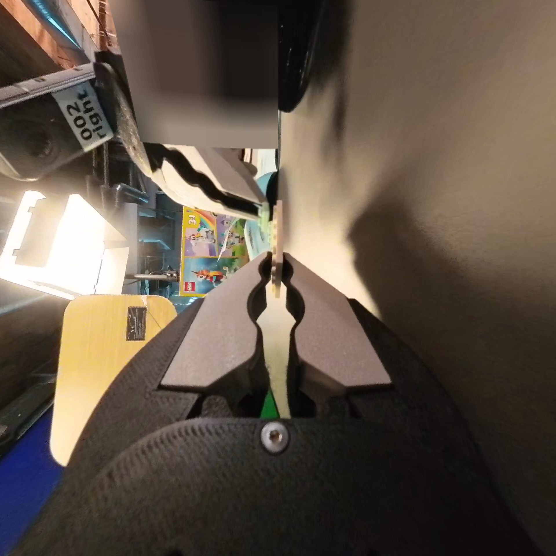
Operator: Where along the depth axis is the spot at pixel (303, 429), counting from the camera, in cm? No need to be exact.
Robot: 5
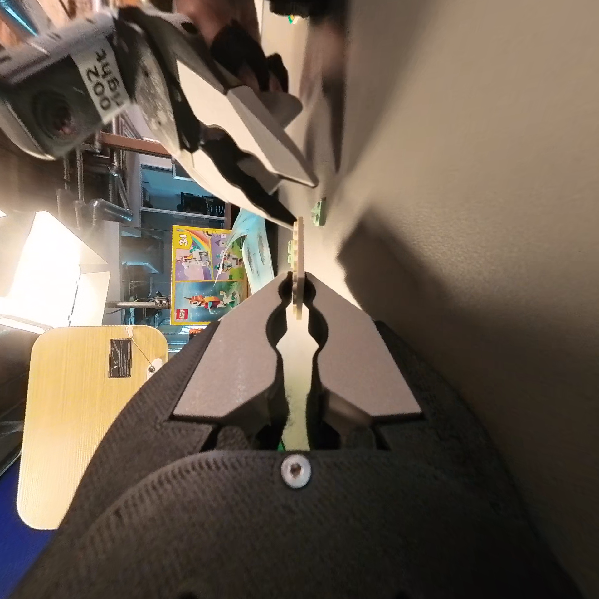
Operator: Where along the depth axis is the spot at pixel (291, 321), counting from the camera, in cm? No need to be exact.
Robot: 23
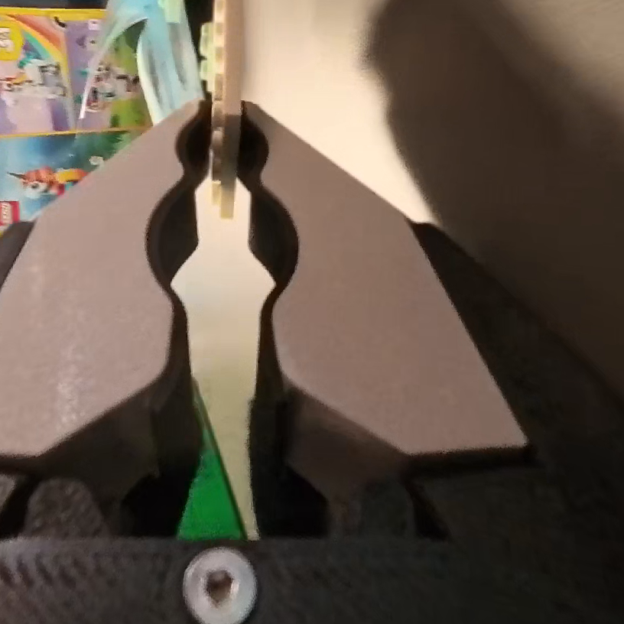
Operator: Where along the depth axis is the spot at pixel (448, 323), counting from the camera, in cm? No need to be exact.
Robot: 8
